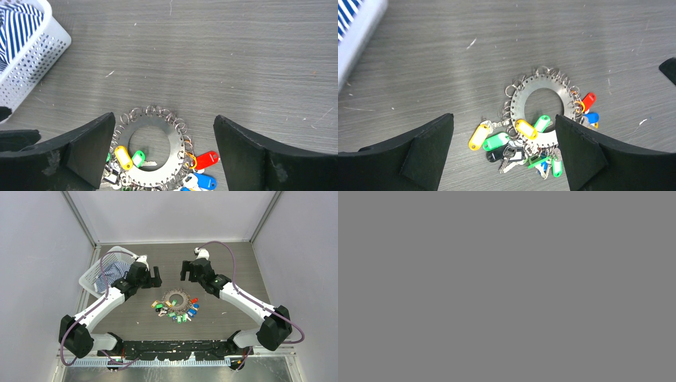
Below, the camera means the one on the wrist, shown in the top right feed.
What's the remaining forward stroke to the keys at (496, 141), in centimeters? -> 5 centimeters
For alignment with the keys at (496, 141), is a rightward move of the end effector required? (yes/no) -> no
